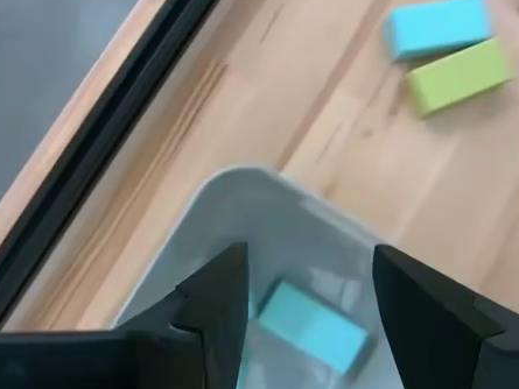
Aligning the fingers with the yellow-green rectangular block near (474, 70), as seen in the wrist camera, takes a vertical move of 0.050 m up.
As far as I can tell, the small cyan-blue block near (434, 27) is 0.240 m from the camera.
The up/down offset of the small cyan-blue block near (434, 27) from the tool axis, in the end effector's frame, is 0.076 m up.
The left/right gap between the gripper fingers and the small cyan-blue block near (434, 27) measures 0.083 m to the right.
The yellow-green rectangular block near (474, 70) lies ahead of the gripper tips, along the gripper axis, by 0.157 m.
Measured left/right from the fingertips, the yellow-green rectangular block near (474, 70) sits 0.108 m to the right.
